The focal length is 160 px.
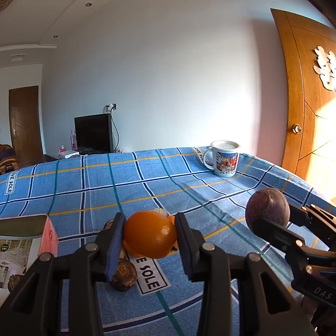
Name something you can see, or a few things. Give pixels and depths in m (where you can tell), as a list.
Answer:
- open tin box [1,261]
- cartoon mug [225,158]: 0.451 m
- blue checked tablecloth [128,181]: 0.400 m
- wooden door [309,103]
- dark wrinkled fruit [124,275]: 0.136 m

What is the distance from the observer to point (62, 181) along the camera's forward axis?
340mm

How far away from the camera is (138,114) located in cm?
151.6

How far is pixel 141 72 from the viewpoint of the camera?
134.8 cm

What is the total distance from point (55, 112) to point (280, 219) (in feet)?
11.747

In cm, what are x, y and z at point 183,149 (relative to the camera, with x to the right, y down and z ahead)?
(5.5, -6.3, 54.8)

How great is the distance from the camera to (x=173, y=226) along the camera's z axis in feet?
0.354

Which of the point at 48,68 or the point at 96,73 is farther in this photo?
the point at 48,68

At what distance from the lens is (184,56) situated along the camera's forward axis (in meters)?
1.107

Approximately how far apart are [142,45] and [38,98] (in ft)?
11.665

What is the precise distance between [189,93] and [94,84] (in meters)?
1.330

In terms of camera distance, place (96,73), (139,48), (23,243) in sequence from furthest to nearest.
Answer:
(96,73)
(139,48)
(23,243)

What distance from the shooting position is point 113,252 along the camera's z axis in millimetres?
74

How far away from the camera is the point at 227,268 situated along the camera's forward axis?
59 mm

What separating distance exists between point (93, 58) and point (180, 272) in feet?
7.928

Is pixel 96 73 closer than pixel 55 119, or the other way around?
pixel 96 73

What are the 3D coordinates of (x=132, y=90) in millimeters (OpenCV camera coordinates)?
(-350, -805, 1470)

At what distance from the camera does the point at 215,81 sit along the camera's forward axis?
1066mm
